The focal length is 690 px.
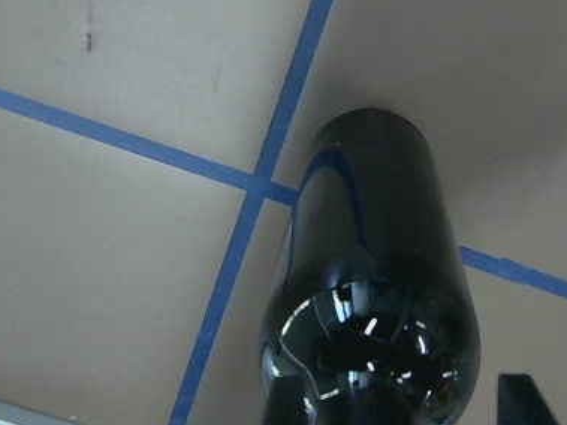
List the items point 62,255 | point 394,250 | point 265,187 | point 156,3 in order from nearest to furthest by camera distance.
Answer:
point 394,250, point 156,3, point 265,187, point 62,255

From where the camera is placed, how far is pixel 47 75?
0.36 meters

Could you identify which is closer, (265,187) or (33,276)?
(265,187)

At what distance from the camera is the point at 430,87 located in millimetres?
338

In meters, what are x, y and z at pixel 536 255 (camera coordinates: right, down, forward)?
(0.137, 0.023, 0.368)

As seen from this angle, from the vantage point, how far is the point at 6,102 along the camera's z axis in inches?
14.54

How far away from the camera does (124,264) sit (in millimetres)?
400

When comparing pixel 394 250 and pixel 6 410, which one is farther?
pixel 6 410

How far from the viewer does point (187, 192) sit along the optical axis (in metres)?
0.38

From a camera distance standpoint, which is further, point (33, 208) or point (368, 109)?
point (33, 208)

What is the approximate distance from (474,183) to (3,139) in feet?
0.82

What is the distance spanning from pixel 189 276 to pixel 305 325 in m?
0.22

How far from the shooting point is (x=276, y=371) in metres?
0.20

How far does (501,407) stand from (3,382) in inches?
14.40

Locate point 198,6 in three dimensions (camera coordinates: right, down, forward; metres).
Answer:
(-0.042, -0.100, 0.337)

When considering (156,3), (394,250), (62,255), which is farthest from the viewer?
(62,255)

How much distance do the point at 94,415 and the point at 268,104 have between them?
8.98 inches

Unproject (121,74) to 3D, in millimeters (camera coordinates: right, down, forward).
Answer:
(-81, -70, 356)

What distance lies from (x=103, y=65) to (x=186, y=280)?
0.415 ft

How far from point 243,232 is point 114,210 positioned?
0.07 meters

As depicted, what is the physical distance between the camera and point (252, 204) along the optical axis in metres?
0.38

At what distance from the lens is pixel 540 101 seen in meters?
0.33

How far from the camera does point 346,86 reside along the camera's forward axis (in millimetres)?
344
